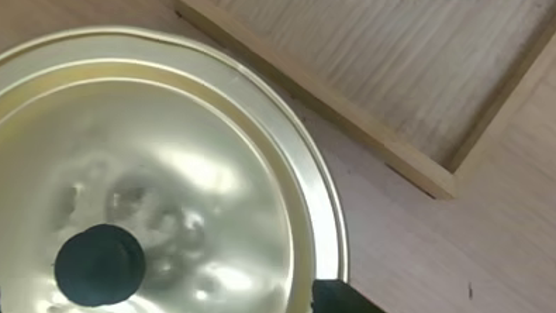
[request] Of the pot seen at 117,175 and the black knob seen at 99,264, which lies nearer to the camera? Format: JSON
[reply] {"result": "black knob"}
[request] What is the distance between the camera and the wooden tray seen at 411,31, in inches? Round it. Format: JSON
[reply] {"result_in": 10}
